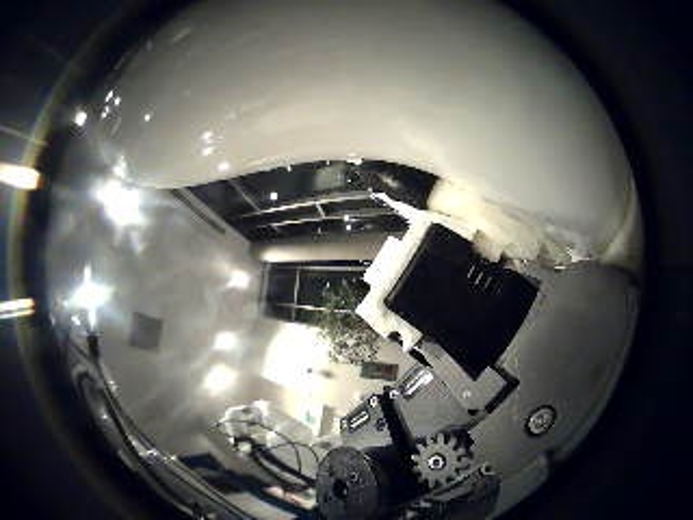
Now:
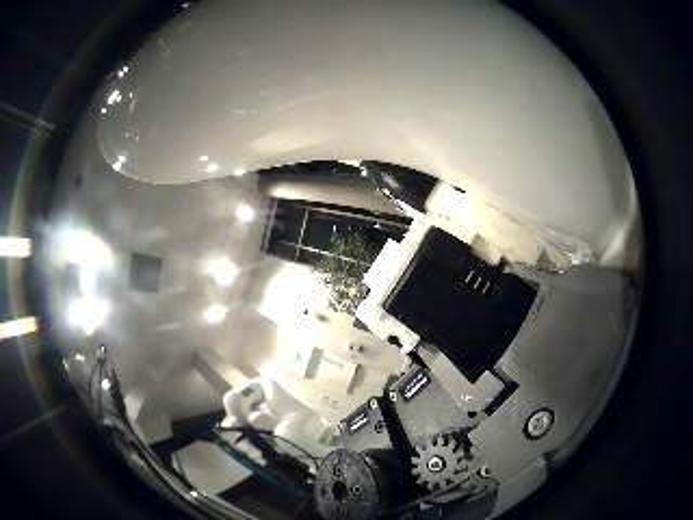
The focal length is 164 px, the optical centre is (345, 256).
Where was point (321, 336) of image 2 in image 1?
[328, 393]
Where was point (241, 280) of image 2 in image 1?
[241, 344]
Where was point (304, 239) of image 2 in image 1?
[299, 298]
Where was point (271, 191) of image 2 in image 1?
[263, 256]
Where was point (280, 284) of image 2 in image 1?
[280, 346]
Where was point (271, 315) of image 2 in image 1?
[274, 377]
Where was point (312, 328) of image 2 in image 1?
[318, 385]
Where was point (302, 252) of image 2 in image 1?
[298, 311]
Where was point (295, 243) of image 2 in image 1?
[291, 304]
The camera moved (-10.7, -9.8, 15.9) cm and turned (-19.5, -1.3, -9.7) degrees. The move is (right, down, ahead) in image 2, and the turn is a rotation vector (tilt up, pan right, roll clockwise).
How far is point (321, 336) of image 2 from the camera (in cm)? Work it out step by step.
Same point in image 1: (328, 393)
Lens distortion: too large to triangulate
Estimated depth ~ 297.6 cm
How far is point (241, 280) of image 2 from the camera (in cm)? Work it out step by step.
Same point in image 1: (241, 344)
Lens distortion: too large to triangulate
Estimated depth ~ 300.6 cm
